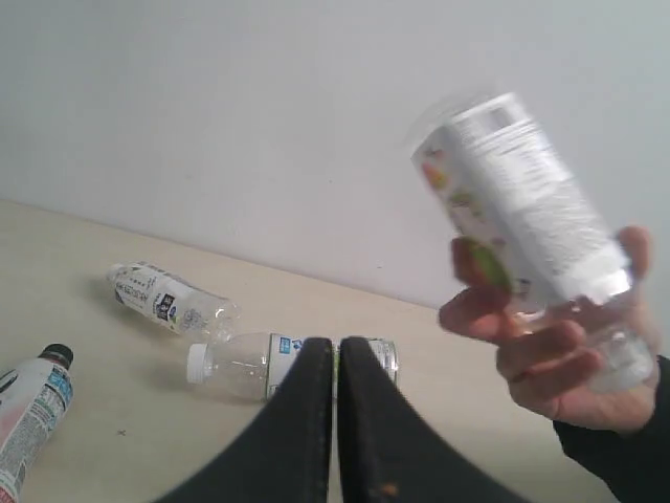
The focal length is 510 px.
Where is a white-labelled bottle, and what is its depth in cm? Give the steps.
Pixel: (199, 314)
Edge pixels: (108, 273), (232, 329)
Size in pixels = √((232 - 108)² + (329 - 273)²) = 136 px
True size ≈ 18.0 cm
Distance = focal length × true size / size in pixels = 510 × 18.0 / 136 = 67.5 cm
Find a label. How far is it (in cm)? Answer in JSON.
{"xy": [36, 392], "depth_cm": 46.2}
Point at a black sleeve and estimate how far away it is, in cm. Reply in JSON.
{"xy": [631, 463], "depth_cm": 30.2}
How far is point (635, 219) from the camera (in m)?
0.66
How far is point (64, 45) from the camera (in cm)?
79.6
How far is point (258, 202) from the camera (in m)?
0.81
